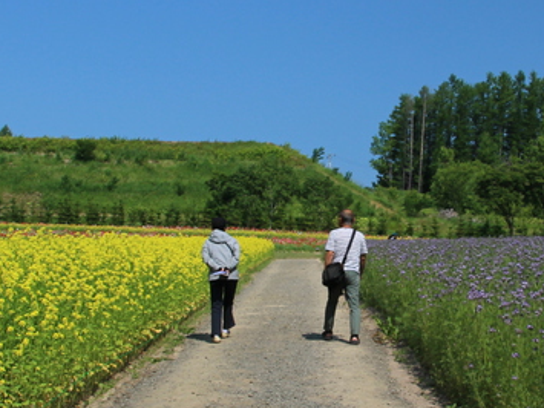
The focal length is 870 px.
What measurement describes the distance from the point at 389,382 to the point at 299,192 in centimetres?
5718

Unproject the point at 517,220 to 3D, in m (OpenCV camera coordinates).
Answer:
(16.05, 1.07, 55.64)

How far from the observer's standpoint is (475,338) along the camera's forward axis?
825cm

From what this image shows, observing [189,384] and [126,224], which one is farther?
[126,224]

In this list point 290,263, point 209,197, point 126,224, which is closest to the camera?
point 290,263

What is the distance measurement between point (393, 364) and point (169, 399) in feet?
10.8

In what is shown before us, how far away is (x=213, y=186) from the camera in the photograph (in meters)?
66.4

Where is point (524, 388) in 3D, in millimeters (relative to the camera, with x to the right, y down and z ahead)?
(1922, 1404, 6427)

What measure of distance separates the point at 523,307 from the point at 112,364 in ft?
14.8

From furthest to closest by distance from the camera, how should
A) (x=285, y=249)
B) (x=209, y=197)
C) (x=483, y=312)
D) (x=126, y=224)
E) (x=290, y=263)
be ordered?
(x=209, y=197)
(x=126, y=224)
(x=285, y=249)
(x=290, y=263)
(x=483, y=312)

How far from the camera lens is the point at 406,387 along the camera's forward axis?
930cm

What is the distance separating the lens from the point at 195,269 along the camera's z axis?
19052mm

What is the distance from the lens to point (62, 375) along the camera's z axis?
7943 millimetres

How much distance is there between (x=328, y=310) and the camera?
12820mm

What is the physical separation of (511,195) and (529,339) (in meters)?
49.7

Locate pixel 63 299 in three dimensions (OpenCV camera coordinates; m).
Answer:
(-2.10, 0.98, 9.04)

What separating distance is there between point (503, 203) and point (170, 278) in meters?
43.7

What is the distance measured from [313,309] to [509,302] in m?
8.98

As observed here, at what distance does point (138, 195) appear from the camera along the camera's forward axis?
78.7 meters

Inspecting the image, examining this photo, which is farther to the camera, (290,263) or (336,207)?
(336,207)

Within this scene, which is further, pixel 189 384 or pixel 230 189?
pixel 230 189

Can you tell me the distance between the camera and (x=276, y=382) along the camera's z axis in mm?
9427

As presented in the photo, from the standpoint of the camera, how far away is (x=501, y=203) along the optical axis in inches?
2175
